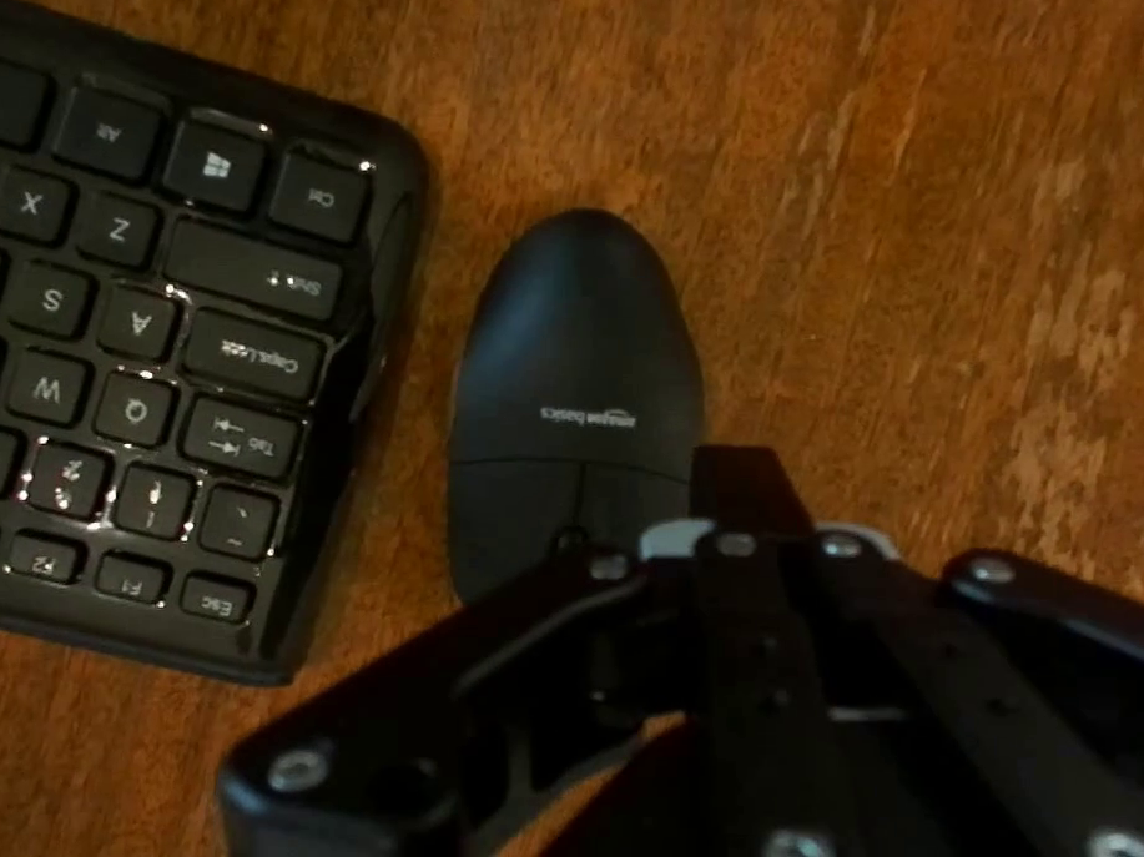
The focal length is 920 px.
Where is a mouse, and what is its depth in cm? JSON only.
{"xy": [576, 393], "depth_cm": 20.7}
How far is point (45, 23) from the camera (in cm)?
20.5
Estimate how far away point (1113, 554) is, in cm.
26.4
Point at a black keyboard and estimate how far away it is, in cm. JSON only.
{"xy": [89, 228], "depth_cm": 20.2}
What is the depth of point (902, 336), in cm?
25.0
